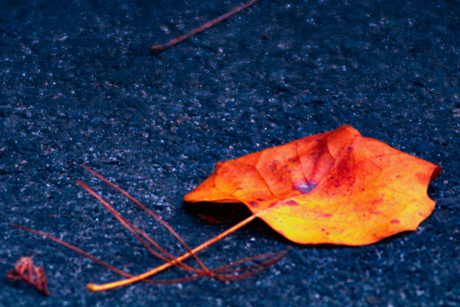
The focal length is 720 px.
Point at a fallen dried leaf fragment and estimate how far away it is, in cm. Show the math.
Location: (327, 188)
Edge pixels: (186, 195), (425, 192)
Size in pixels = √((425 - 186)² + (195 - 192)²) = 239 px
Actual size ≈ 9.3 cm
Depth = focal length × actual size / size in pixels = 720 × 9.3 / 239 = 28.0 cm
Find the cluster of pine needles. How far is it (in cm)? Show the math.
Location: (161, 252)
Edge pixels: (12, 225), (265, 269)
Size in pixels = √((265 - 12)² + (269 - 225)²) = 257 px
Actual size ≈ 9.3 cm
Depth = focal length × actual size / size in pixels = 720 × 9.3 / 257 = 26.1 cm
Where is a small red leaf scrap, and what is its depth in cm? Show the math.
Location: (29, 274)
Edge pixels: (14, 265), (49, 292)
Size in pixels = √((49 - 14)² + (292 - 265)²) = 44 px
Actual size ≈ 1.5 cm
Depth = focal length × actual size / size in pixels = 720 × 1.5 / 44 = 24.5 cm
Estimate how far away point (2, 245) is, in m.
0.273
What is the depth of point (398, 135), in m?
0.342
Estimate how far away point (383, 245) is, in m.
0.271
